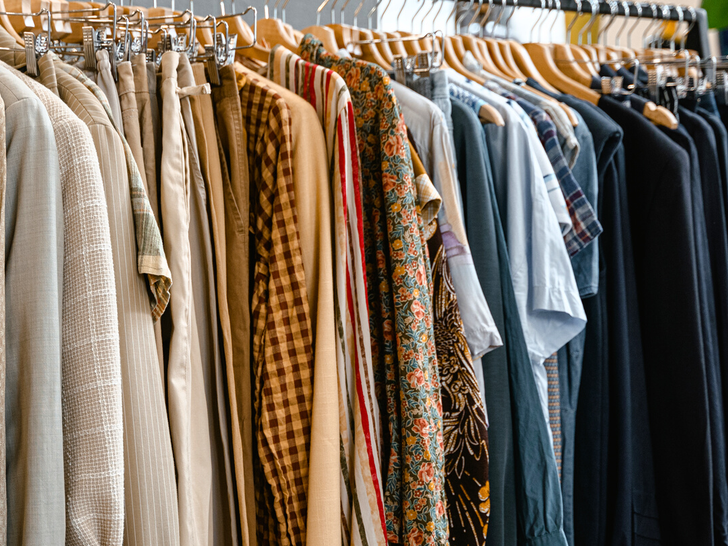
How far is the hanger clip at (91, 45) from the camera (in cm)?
132.2
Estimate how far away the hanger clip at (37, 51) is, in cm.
128.4
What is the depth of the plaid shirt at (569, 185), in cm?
155.1
